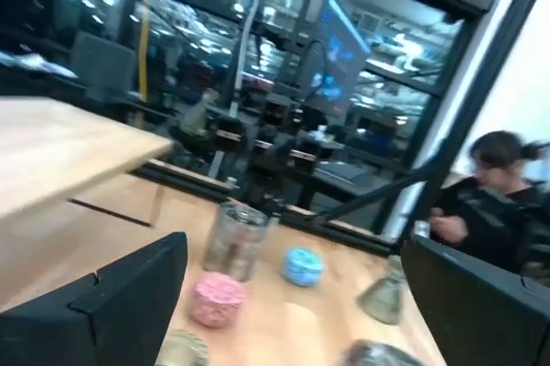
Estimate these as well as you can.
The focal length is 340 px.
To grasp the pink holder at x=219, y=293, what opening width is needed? 2.1 in
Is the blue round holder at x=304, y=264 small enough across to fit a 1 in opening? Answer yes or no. no
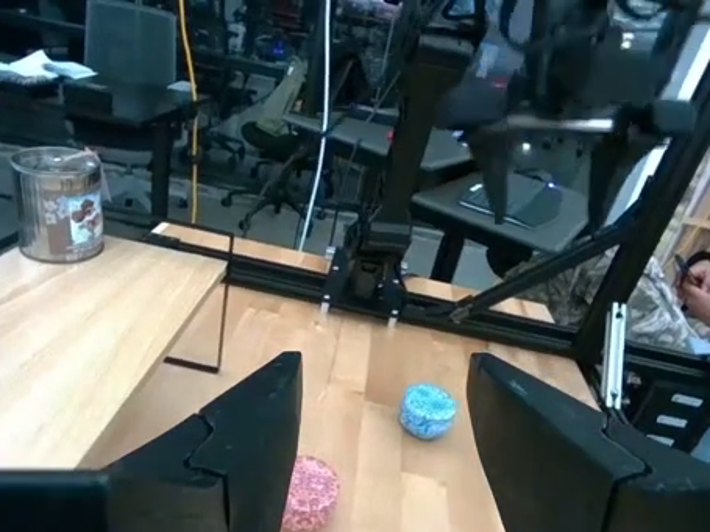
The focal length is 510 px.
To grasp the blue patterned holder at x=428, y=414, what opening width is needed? 2.2 in
